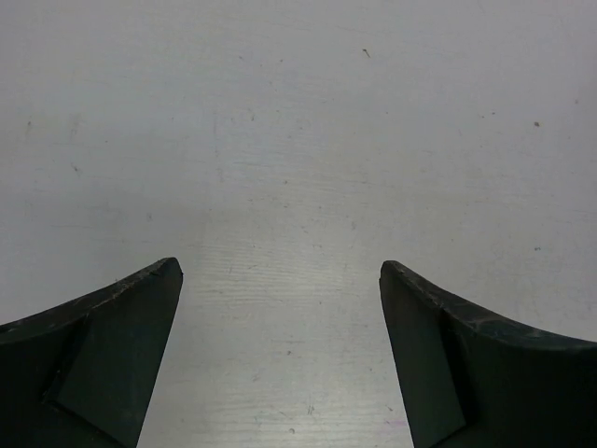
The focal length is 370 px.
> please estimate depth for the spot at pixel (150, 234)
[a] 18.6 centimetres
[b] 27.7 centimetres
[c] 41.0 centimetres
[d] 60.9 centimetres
[b] 27.7 centimetres
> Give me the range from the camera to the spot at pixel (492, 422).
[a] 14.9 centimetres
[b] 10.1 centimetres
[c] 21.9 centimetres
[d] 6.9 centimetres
[d] 6.9 centimetres
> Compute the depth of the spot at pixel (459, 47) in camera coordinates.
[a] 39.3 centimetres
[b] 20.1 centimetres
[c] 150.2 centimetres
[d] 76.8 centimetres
[a] 39.3 centimetres
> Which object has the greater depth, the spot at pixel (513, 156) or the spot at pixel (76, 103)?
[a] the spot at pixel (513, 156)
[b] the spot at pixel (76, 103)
[a] the spot at pixel (513, 156)
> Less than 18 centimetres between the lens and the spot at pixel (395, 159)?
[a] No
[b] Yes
[a] No
